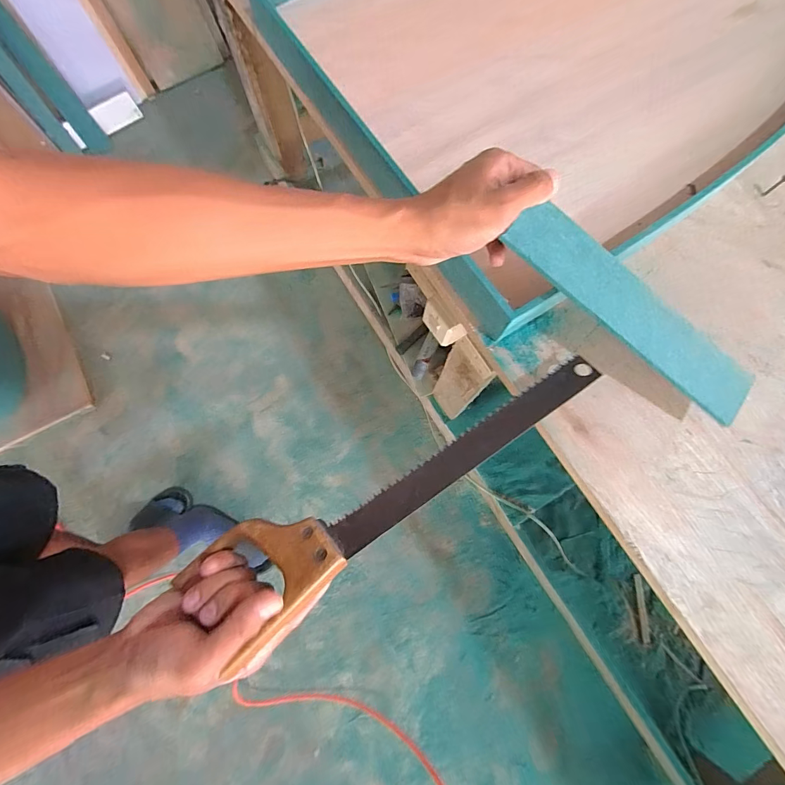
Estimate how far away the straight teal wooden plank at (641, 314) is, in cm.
31.2
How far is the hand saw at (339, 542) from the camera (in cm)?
31.2
